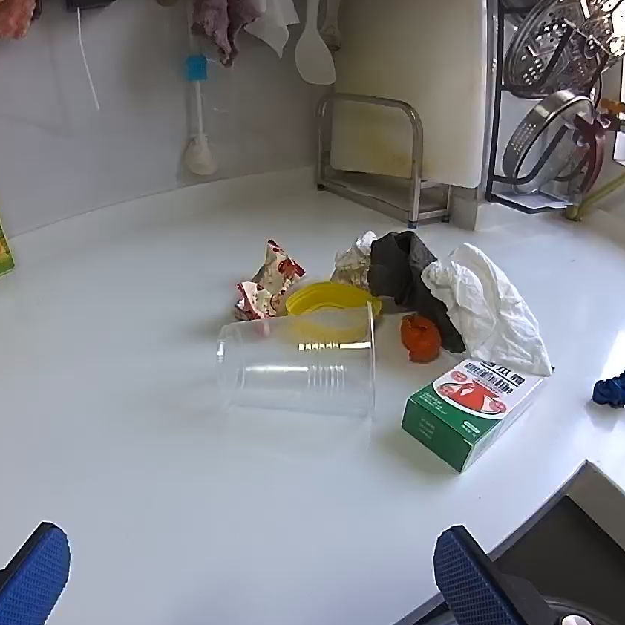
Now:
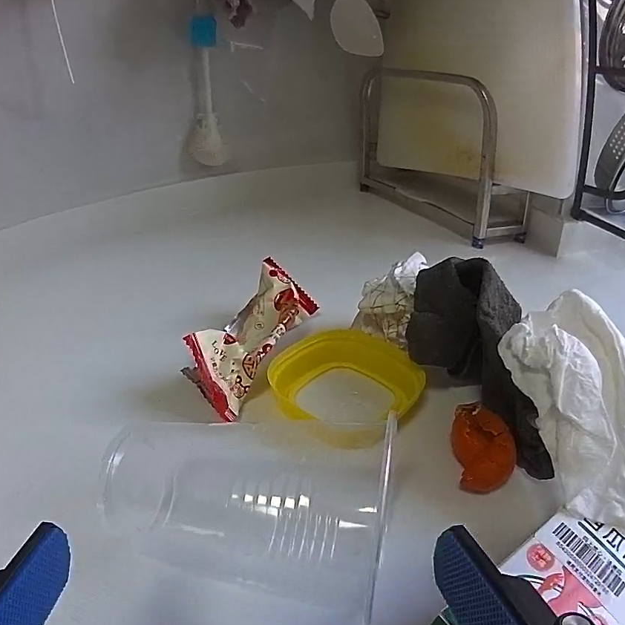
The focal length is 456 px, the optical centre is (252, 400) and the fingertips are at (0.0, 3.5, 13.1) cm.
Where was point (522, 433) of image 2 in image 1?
[442, 326]
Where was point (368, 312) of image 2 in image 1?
[341, 270]
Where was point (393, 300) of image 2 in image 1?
[356, 261]
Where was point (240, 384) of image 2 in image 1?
[269, 314]
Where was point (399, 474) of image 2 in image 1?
[374, 355]
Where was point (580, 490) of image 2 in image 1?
[477, 347]
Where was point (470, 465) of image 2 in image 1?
[413, 346]
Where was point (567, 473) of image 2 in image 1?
[469, 339]
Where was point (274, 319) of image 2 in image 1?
[280, 279]
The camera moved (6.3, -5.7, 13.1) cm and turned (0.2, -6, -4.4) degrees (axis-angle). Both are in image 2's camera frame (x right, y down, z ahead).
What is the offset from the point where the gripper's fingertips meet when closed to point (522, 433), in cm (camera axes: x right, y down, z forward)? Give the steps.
Same point in image 1: (442, 326)
Lens distortion: too large to triangulate
Depth by eye ≈ 17.3 cm
Right of the camera ≈ 11.7 cm
Down from the camera ≈ 1.4 cm
Offset = (right, down, depth) − fingertips = (11.7, 1.4, 17.3) − (0.0, 3.5, 13.1) = (11.7, -2.1, 4.2) cm
Between the fingers? no
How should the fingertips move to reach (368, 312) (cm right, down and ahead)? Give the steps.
Same point in image 1: (341, 270)
Lens distortion: too large to triangulate
Depth by eye ≈ 24.6 cm
Right of the camera ≈ 6.5 cm
Down from the camera ≈ -4.9 cm
Offset = (right, down, depth) − fingertips = (6.5, -4.9, 24.6) − (0.0, 3.5, 13.1) = (6.5, -8.4, 11.5) cm
Between the fingers? no
